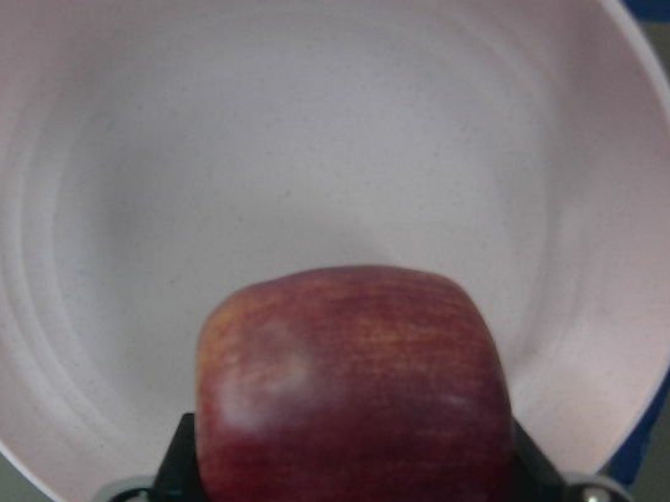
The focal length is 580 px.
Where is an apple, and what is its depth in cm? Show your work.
Location: (356, 420)
Opposite edges: (197, 426), (512, 426)
Span in pixels = 512 − 197 = 315 px
True span ≈ 6.5 cm
Distance = focal length × true span ÷ span in pixels = 580 × 6.5 ÷ 315 = 12.0 cm
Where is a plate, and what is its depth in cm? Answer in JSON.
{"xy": [128, 161], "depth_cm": 15.8}
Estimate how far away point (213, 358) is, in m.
0.124
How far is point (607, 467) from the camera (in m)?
0.196
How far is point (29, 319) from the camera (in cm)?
17.3
